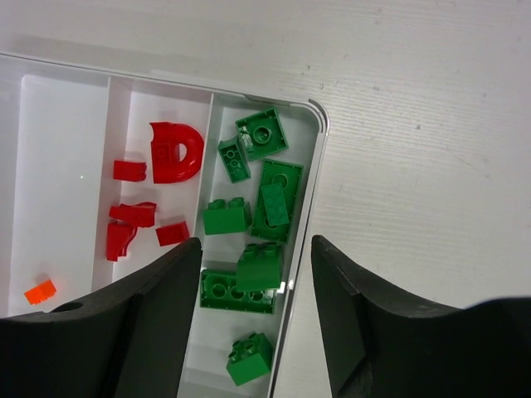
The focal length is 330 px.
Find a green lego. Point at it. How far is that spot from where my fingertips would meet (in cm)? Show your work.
Where the fingertips would meet: pixel (255, 243), depth ≈ 14.9 cm
Green lego: pixel (260, 130), depth ≈ 25.3 cm
Forward = object depth - fingertip depth = 25.3 - 14.9 = 10.4 cm
Right of the fingertips ≈ 0.1 cm
Down from the fingertips ≈ -7.4 cm
Total distance = √(forward² + right² + down²) = √(10.4² + 0.1² + (-7.4)²) = 12.8 cm
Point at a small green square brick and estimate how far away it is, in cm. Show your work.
Pixel: (271, 192)
Edges: (270, 184), (279, 225)
Size in the image = √((279 - 270)² + (225 - 184)²) = 42 px
Physical size ≈ 3.2 cm
Distance = focal length · physical size / size in the image = 330 · 3.2 / 42 = 25.1 cm
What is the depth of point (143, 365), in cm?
8.1
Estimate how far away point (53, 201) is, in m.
0.29
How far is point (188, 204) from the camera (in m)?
0.28
